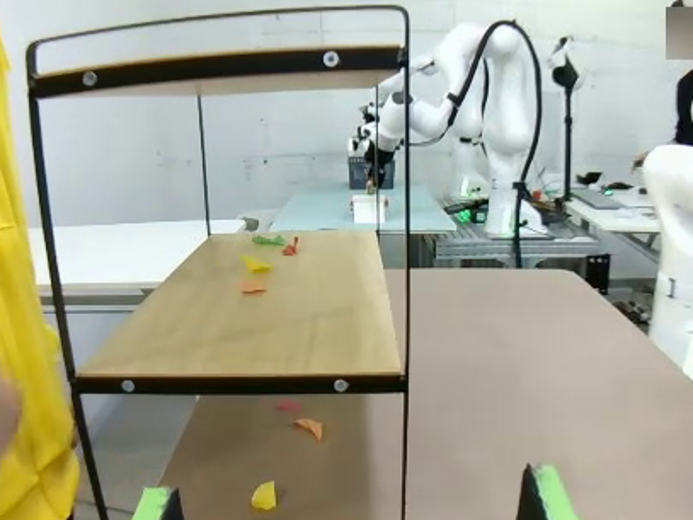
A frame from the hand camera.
- What distance is the spot at pixel 632,195 from the camera at in m?
= 2.55
- Looking at this photo, what's the depth of the spot at pixel 322,60 in m?
= 0.30
- I want to know how far the spot at pixel 605,72 is from the camera. Answer in m.
= 3.50
- From this vantage point, how far off is the spot at pixel 229,125 in m?
= 3.59
- Please report the distance between the lens and the spot at pixel 21,442. Answer in m.
= 0.51
- From the camera, how far is the spot at pixel 629,179 in m?
= 3.63
